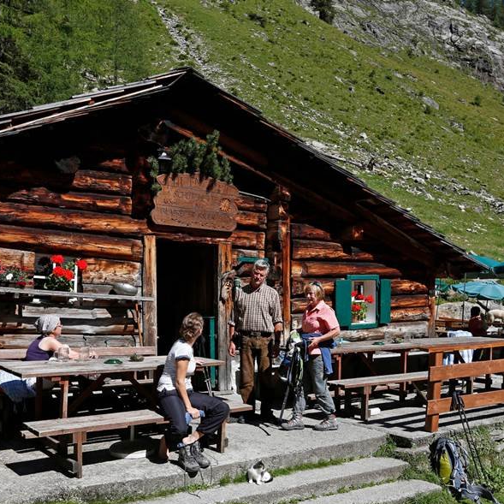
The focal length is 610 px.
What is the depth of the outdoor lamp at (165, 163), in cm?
902.3
